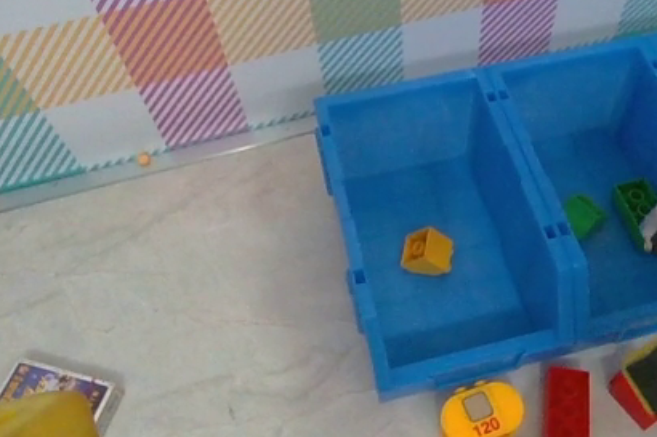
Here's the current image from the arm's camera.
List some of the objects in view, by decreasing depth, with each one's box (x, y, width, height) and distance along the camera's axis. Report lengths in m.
1. blue plastic bin: [316, 72, 259, 327]; 0.616 m
2. green toy brick: [564, 195, 42, 45]; 0.576 m
3. yellow toy brick: [401, 227, 52, 48]; 0.543 m

